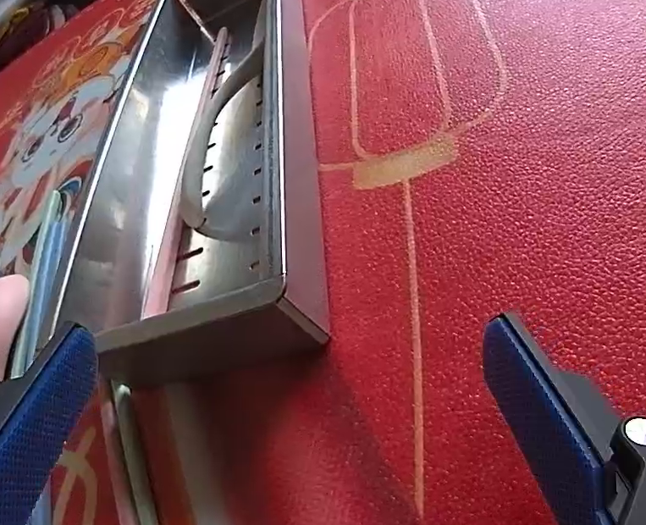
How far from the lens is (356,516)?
124mm

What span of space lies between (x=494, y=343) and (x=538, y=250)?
0.134ft

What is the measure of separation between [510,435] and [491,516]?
0.066 feet

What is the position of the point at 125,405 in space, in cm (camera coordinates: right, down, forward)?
(-6.9, 5.3, 17.4)

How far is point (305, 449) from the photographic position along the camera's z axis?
14.1cm

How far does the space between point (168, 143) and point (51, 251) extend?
0.09 m

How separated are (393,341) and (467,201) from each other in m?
0.05

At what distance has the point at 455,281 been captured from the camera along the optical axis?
5.78 inches

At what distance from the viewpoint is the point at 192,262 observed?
20.5cm

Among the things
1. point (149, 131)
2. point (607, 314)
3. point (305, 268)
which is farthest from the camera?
point (149, 131)

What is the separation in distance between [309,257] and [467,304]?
4.8cm

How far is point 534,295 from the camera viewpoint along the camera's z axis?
13.2 centimetres

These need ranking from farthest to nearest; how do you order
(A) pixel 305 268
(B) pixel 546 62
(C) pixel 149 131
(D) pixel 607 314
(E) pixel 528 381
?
1. (C) pixel 149 131
2. (B) pixel 546 62
3. (A) pixel 305 268
4. (D) pixel 607 314
5. (E) pixel 528 381

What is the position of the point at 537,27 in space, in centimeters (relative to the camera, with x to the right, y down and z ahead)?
(8.7, -9.0, 18.1)

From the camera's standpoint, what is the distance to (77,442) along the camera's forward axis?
182 millimetres

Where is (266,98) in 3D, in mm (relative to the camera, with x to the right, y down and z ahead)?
(-19, -54, 166)

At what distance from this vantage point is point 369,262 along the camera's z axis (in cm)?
16.5

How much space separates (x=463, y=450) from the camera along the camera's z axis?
12.0 cm

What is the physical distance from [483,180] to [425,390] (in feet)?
0.22

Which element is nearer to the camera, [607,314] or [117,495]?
[607,314]

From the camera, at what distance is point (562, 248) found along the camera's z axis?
0.440 feet

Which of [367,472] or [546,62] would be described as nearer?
[367,472]

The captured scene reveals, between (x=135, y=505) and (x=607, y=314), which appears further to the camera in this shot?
(x=135, y=505)
